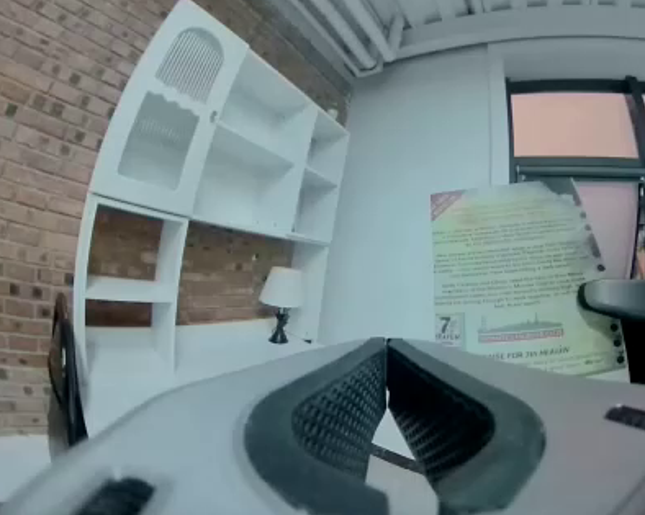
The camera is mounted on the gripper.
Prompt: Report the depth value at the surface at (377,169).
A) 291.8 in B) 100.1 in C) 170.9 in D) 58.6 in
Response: D)

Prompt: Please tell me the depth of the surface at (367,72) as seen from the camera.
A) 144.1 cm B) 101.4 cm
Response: A)

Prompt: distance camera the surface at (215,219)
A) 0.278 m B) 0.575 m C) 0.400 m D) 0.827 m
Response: D)

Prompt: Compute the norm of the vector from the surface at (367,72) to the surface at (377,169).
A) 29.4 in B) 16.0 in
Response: A)

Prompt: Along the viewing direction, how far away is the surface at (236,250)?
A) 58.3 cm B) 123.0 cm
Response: B)

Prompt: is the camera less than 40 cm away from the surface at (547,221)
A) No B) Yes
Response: B)

